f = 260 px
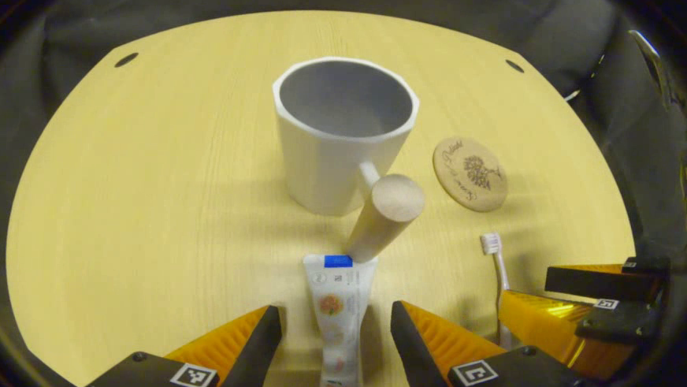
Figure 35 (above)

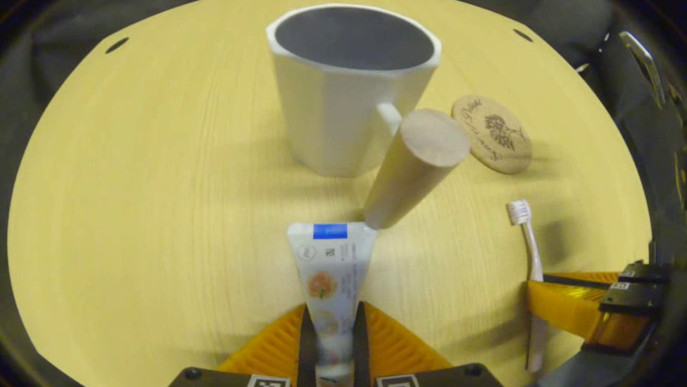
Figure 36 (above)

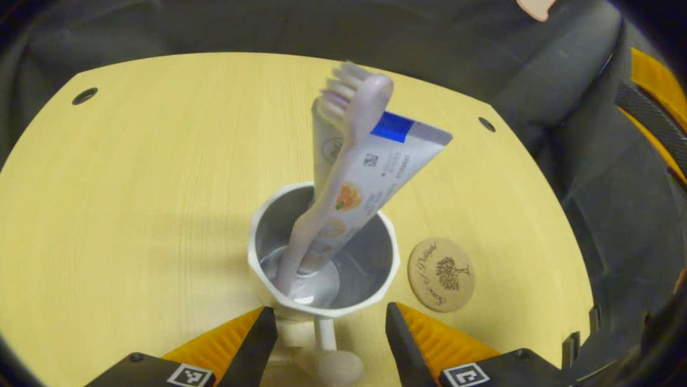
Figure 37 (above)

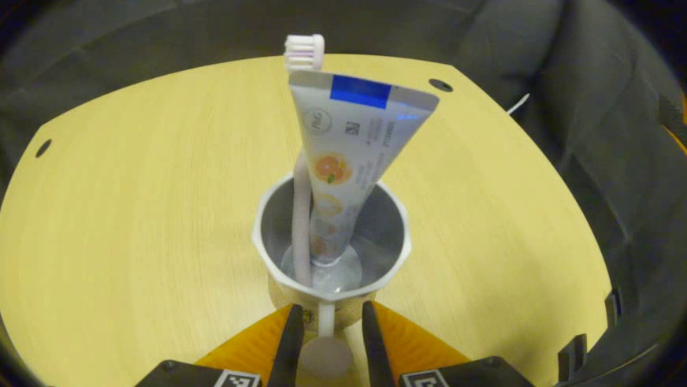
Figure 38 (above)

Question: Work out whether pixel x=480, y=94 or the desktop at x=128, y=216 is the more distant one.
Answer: pixel x=480, y=94

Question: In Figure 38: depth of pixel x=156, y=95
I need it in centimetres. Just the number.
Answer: 35.0

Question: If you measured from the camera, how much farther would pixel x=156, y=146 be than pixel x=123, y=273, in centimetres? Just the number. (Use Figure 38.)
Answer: 10.1

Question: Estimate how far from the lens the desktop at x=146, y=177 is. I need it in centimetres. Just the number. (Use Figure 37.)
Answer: 22.4

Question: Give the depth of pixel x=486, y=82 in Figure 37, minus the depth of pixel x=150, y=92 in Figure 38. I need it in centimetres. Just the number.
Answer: 21.9

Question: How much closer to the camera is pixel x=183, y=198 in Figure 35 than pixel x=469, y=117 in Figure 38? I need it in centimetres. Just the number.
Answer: 23.3

